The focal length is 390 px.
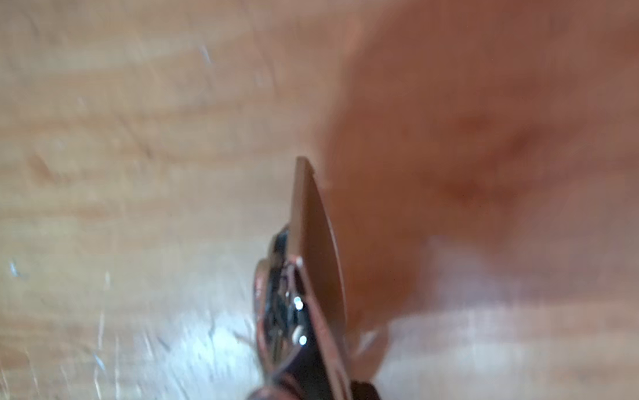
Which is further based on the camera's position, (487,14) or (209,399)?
(209,399)

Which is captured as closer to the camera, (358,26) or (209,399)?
(358,26)

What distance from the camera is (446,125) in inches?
3.50

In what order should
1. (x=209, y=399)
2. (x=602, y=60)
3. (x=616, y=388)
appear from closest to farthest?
(x=602, y=60), (x=616, y=388), (x=209, y=399)

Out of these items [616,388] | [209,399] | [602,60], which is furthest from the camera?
[209,399]

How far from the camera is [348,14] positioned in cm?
8.7

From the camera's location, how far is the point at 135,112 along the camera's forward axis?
4.27 inches

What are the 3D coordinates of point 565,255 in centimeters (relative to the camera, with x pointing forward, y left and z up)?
(9.1, -5.7, -1.2)

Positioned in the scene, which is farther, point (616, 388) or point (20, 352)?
point (20, 352)

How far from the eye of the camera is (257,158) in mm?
103

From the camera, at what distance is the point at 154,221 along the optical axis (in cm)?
11.8

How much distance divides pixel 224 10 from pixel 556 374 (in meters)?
0.12

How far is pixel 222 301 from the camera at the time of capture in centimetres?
12.1

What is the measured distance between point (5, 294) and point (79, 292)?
0.04 meters

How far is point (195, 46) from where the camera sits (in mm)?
98

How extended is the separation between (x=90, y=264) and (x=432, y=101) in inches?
4.64

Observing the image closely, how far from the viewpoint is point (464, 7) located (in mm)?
81

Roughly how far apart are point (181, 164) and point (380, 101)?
5.8cm

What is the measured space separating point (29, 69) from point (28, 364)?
0.11 metres

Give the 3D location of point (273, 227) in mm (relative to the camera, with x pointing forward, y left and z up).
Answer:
(108, 13, -7)

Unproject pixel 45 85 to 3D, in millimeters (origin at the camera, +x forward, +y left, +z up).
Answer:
(113, 80, 32)

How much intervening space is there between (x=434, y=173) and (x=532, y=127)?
0.074 ft

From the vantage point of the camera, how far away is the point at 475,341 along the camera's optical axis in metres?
0.10
